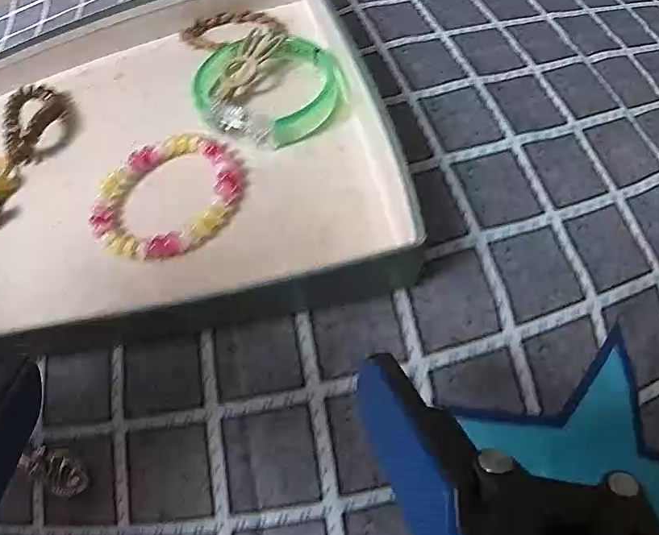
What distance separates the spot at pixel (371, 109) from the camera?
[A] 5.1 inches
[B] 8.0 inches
[B]
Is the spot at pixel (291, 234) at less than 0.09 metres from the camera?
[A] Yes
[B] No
[B]
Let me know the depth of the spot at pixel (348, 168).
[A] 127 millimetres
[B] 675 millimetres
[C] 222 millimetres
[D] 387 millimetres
[C]
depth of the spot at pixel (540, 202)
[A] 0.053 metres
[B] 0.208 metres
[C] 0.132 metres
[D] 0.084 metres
[B]
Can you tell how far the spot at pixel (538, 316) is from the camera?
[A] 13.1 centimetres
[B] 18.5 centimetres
[B]
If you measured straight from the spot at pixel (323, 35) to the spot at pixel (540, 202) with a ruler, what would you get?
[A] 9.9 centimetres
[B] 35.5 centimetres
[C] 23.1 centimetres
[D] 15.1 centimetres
[D]
